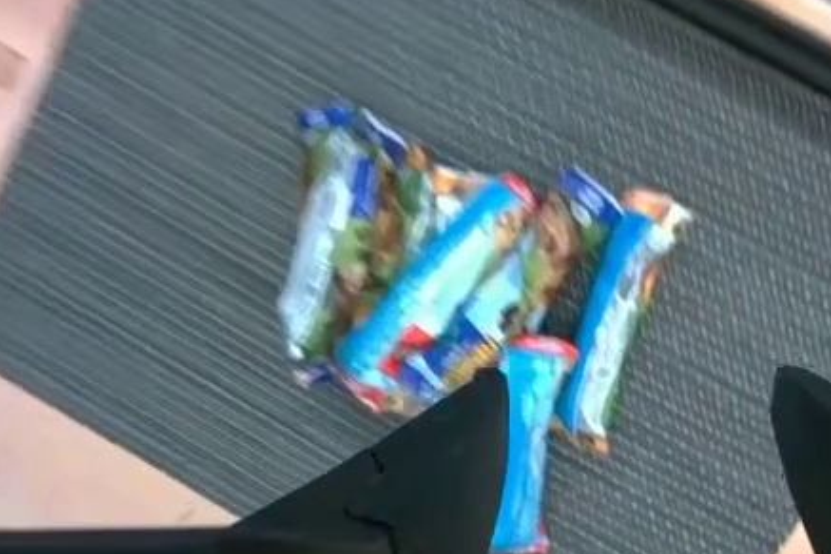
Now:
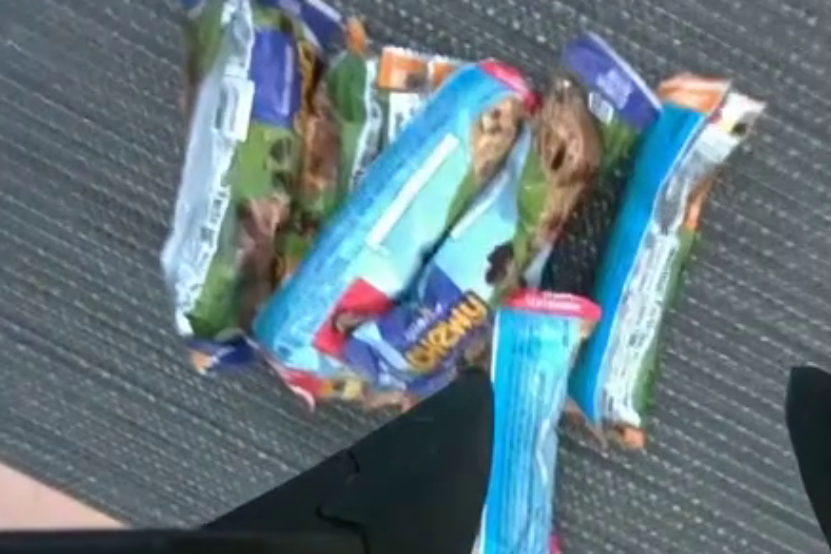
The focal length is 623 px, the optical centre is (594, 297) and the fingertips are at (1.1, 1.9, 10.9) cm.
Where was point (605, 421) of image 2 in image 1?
[581, 434]
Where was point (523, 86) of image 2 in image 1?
[529, 198]
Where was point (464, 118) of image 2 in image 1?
[489, 217]
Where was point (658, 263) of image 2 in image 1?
[618, 320]
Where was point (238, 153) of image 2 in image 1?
[338, 238]
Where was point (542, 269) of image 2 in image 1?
[540, 323]
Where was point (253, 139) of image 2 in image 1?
[348, 229]
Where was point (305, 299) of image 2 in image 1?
[374, 337]
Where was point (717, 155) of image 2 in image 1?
[661, 247]
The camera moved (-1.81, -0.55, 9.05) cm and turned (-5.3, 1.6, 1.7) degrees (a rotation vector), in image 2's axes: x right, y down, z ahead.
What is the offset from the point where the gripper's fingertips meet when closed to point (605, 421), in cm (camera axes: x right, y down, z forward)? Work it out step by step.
In image 1: (581, 434)
Lens distortion: small
With the camera's turn undone = (581, 434) rotated by (5.3, -1.6, -1.7) degrees = (567, 375)
Disparity in y = 375 − 421 = -46 px
Pixels from centre = 375 − 297 = 78 px
Depth = (focal length × move down − pixels from centre × move ahead) ÷ disparity = (623 × (-0.55) − 78 × 9.05) ÷ (-46) = (-342.65 − 705.9) ÷ (-46) = -1048.55 ÷ (-46) = 22.8 cm
Right of the camera = (x − centre x) × depth ÷ focal length = (605 − 594) × 22.8 ÷ 623 = 0.4 cm
Down from the camera = (y − centre y) × depth ÷ focal length = (421 − 297) × 22.8 ÷ 623 = 4.5 cm
Offset = (right, down, depth) − fingertips = (0.4, 4.5, 22.8) − (1.1, 1.9, 10.9) = (-0.7, 2.6, 11.9) cm
Between the fingers? no
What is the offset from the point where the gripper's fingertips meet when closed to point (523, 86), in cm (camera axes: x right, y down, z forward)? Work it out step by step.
In image 1: (529, 198)
Lens distortion: small
With the camera's turn undone = (529, 198) rotated by (5.3, -1.6, -1.7) degrees = (506, 140)
Disparity in y = 140 − 86 = 54 px
Pixels from centre = 140 − 297 = -157 px
Depth = (focal length × move down − pixels from centre × move ahead) ÷ disparity = (623 × (-0.55) − (-157) × 9.05) ÷ 54 = (-342.65 − (-1420.85)) ÷ 54 = 1078.2 ÷ 54 = 20.0 cm
Right of the camera = (x − centre x) × depth ÷ focal length = (523 − 594) × 20.0 ÷ 623 = -2.3 cm
Down from the camera = (y − centre y) × depth ÷ focal length = (86 − 297) × 20.0 ÷ 623 = -6.8 cm
Offset = (right, down, depth) − fingertips = (-2.3, -6.8, 20.0) − (1.1, 1.9, 10.9) = (-3.4, -8.7, 9.1) cm
Between the fingers? no
